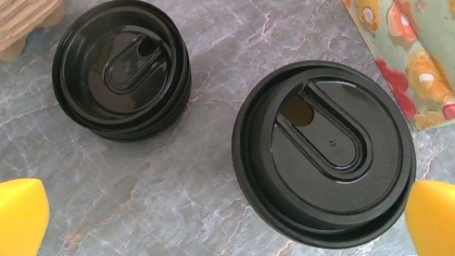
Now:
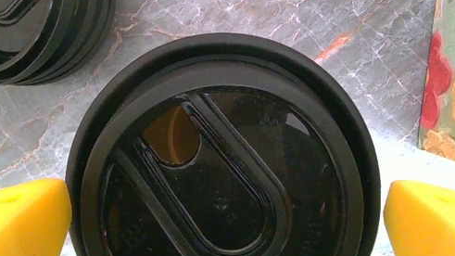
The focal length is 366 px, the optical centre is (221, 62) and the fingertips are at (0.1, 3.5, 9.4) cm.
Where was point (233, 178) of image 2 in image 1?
[335, 128]
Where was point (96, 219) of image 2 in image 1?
[271, 158]
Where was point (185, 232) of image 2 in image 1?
[318, 159]
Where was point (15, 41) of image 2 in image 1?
[131, 103]
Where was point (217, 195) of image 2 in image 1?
[329, 138]
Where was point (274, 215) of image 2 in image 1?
[363, 143]
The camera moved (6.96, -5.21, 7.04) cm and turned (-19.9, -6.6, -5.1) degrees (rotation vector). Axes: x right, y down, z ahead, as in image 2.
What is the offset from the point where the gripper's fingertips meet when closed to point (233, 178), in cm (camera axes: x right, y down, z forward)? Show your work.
Match in image 1: (335, 128)
Lens distortion: small
With the camera's turn undone = (335, 128) rotated by (19.9, 6.6, 5.1) degrees = (382, 12)
Disparity in y = 12 − 178 = -166 px
Pixels from centre = 12 − 62 = -50 px
Depth = (focal length × move down − pixels from centre × move ahead) / disparity = (366 × (-5.21) − (-50) × 7.04) / (-166) = (-1906.86 − (-352)) / (-166) = -1554.86 / (-166) = 9.4 cm
Right of the camera = (x − centre x) × depth / focal length = (233 − 221) × 9.4 / 366 = 0.3 cm
Down from the camera = (y − centre y) × depth / focal length = (178 − 62) × 9.4 / 366 = 3.0 cm
From the fingertips = (right, down, depth) − fingertips = (0.3, 3.0, 9.4) − (0.1, 3.5, 9.4) = (0.2, -0.5, 0.0) cm
Is that point where the fingertips would close? yes
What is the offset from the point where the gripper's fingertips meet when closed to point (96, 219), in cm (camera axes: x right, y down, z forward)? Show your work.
Match in image 1: (271, 158)
Lens distortion: small
With the camera's turn undone = (271, 158) rotated by (19.9, 6.6, 5.1) degrees = (310, 35)
Disparity in x = 310 − 96 = 214 px
Pixels from centre = 310 − 221 = 89 px
Depth = (focal length × move right − pixels from centre × move ahead) / disparity = (366 × 6.96 − 89 × 7.04) / 214 = (2547.36 − 626.56) / 214 = 1920.8 / 214 = 9.0 cm
Right of the camera = (x − centre x) × depth / focal length = (96 − 221) × 9.0 / 366 = -3.1 cm
Down from the camera = (y − centre y) × depth / focal length = (219 − 62) × 9.0 / 366 = 3.9 cm
From the fingertips = (right, down, depth) − fingertips = (-3.1, 3.9, 9.0) − (0.1, 3.5, 9.4) = (-3.2, 0.4, -0.4) cm
Is that point where the fingertips would close? maybe
